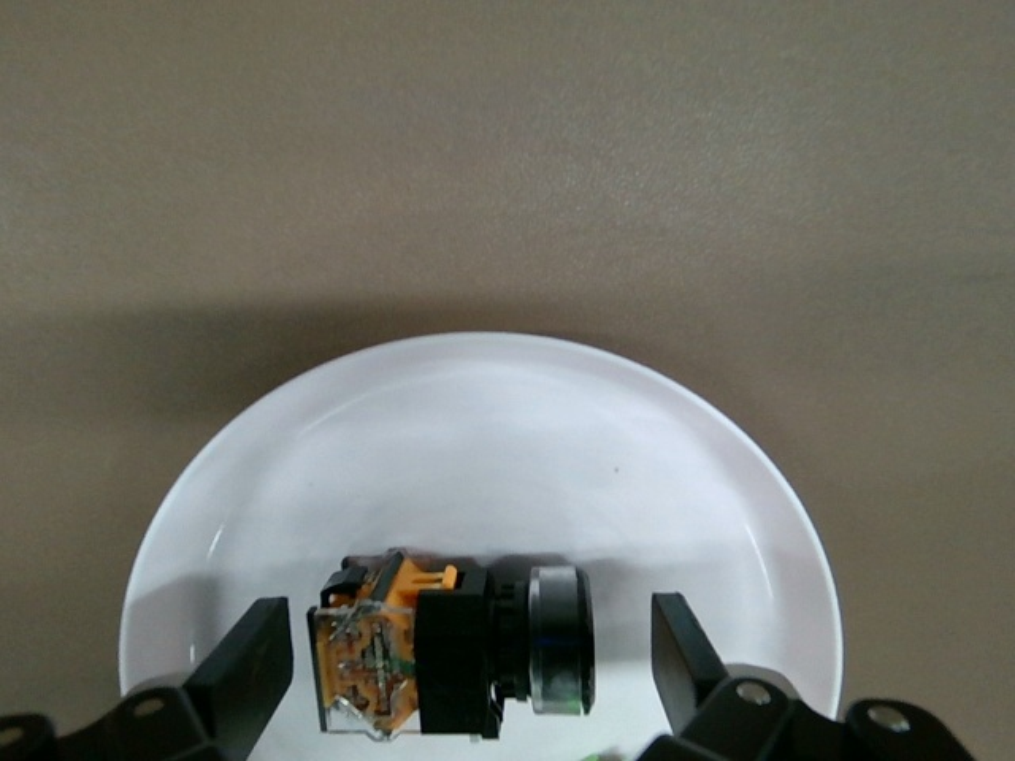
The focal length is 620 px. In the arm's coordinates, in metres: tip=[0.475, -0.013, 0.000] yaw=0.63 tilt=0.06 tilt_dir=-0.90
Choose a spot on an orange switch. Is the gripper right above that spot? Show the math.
Orange switch: pixel (452, 647)
Where the gripper would land: (470, 606)
Offset right in the picture ~ -0.003 m
Offset up in the picture ~ 0.004 m
Picture right, in the arm's axes = (cos(yaw), sin(yaw)) = (cos(0.63), sin(0.63)) = (0.808, 0.589)
Picture up, in the arm's axes = (-sin(yaw), cos(yaw)) = (-0.589, 0.808)
Move = offset right * picture right + offset up * picture up = -0.003 * (0.808, 0.589) + 0.004 * (-0.589, 0.808) = (-0.005, 0.001) m
New position = tip + move = (0.475, -0.013) + (-0.005, 0.001) = (0.470, -0.012) m
Distance to move = sqrt((-0.005)**2 + 0.001**2) = 0.005 m
Lined up (within 0.02 m)? 0.005 < 0.02, so yes
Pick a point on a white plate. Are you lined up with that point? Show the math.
White plate: pixel (476, 474)
Where the gripper would land: (470, 606)
Offset right in the picture ~ 0.002 m
Offset up in the picture ~ 0.035 m
Picture right, in the arm's axes = (cos(yaw), sin(yaw)) = (cos(0.63), sin(0.63)) = (0.808, 0.589)
Picture up, in the arm's axes = (-sin(yaw), cos(yaw)) = (-0.589, 0.808)
Move = offset right * picture right + offset up * picture up = 0.002 * (0.808, 0.589) + 0.035 * (-0.589, 0.808) = (-0.019, 0.029) m
New position = tip + move = (0.475, -0.013) + (-0.019, 0.029) = (0.456, 0.016) m
Distance to move = sqrt((-0.019)**2 + 0.029**2) = 0.035 m
Lined up (within 0.02 m)? 0.035 >= 0.02, so no
